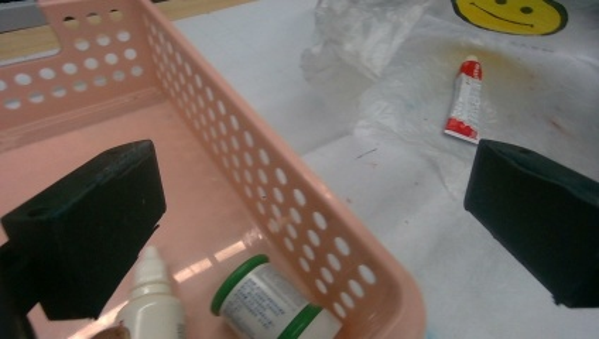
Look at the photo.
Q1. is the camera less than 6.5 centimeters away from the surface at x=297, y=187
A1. No

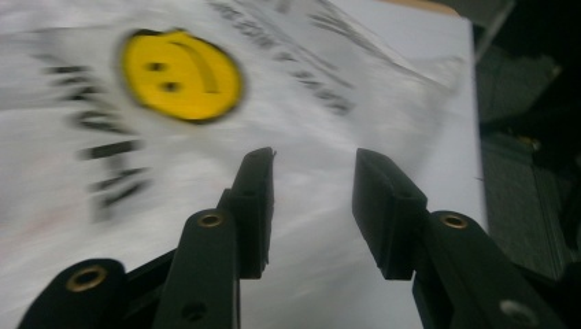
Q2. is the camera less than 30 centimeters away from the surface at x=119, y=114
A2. Yes

